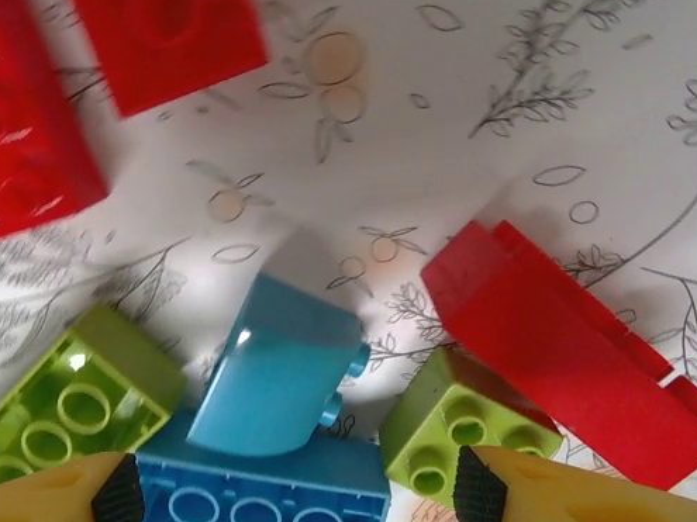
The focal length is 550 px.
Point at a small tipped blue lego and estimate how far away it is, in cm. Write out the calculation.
Pixel: (280, 362)
Endpoints: (249, 456), (319, 299)
Apparent size = √((319 - 249)² + (456 - 299)²) = 172 px
True size ≈ 4.0 cm
Distance from the camera = focal length × true size / apparent size = 550 × 4.0 / 172 = 12.8 cm
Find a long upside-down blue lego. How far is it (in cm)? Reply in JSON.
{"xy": [259, 519], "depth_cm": 14.2}
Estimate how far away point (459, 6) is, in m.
0.118
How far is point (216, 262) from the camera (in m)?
0.141
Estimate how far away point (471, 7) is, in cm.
11.7
